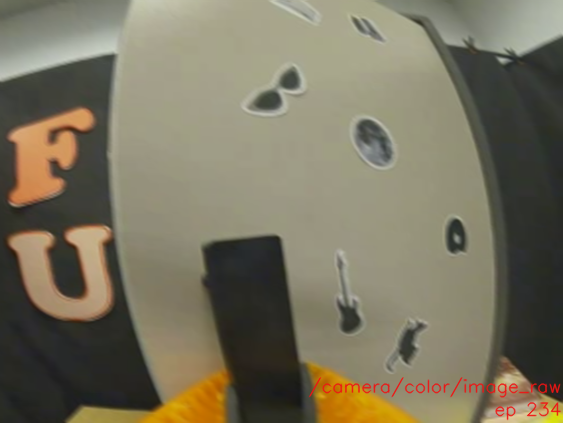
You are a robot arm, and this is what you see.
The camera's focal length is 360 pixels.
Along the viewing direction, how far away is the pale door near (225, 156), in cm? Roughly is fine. about 15 cm
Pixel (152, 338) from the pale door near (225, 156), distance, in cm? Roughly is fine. about 9 cm
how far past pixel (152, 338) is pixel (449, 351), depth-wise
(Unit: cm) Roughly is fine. about 6 cm
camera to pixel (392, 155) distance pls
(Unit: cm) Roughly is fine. about 19 cm
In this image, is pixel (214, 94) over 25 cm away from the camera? nope
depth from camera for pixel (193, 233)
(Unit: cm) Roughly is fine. about 14 cm
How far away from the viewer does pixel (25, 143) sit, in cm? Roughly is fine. about 53 cm
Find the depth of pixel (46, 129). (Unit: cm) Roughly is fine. about 55 cm
